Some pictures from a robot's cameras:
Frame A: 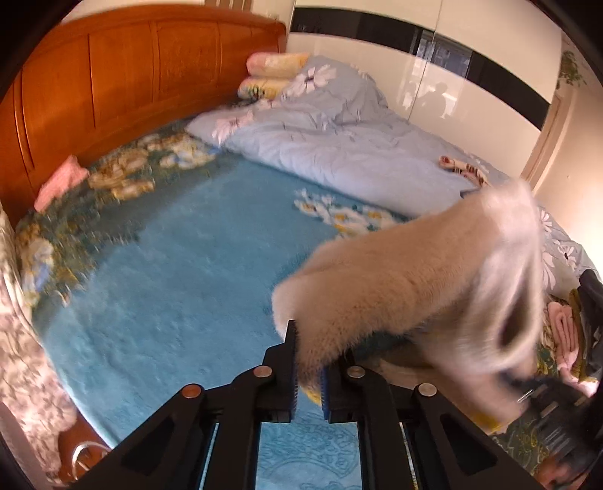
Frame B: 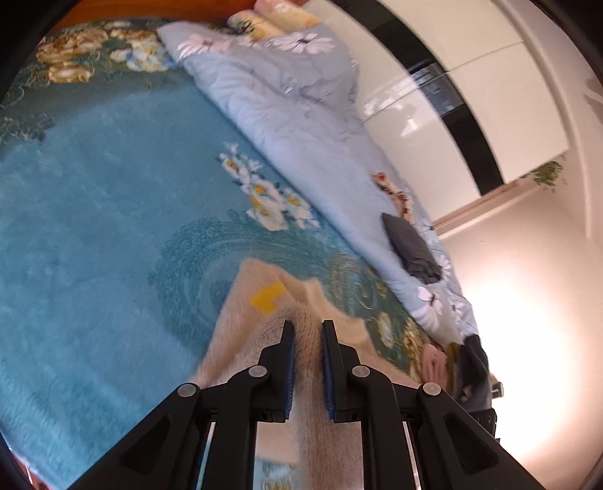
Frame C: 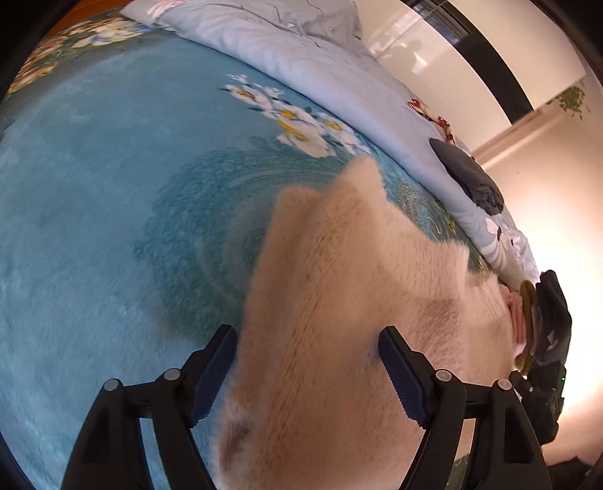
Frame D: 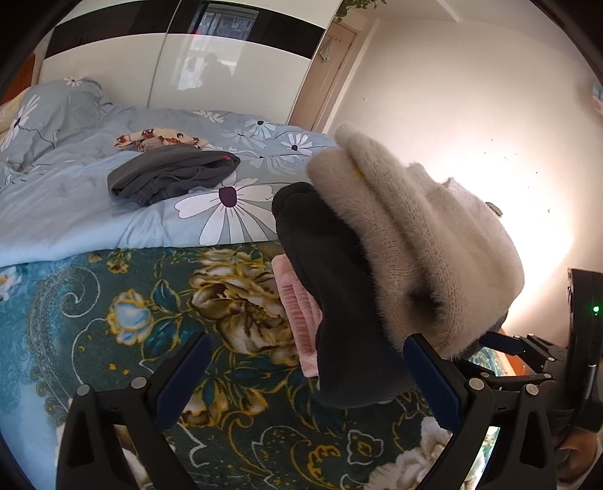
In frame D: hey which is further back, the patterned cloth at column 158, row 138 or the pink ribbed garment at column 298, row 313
It's the patterned cloth.
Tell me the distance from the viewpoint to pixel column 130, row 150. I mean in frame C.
122 millimetres.
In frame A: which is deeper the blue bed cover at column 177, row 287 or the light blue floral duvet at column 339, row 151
The light blue floral duvet is more distant.
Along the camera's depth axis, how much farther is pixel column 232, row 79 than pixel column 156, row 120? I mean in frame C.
Estimated 79 millimetres.
